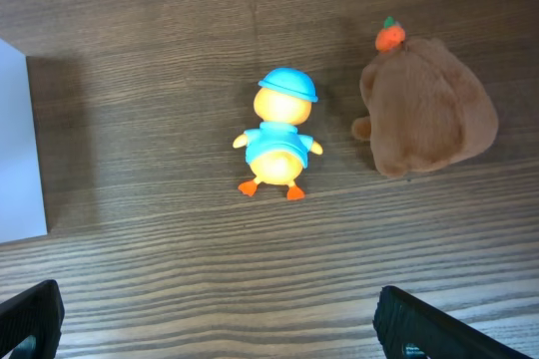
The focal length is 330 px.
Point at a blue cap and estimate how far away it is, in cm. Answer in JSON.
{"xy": [285, 80], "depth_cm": 27.3}
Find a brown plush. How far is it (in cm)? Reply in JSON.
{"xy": [428, 128], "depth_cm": 23.9}
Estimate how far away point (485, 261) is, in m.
0.302
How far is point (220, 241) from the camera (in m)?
0.315
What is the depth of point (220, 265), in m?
0.313
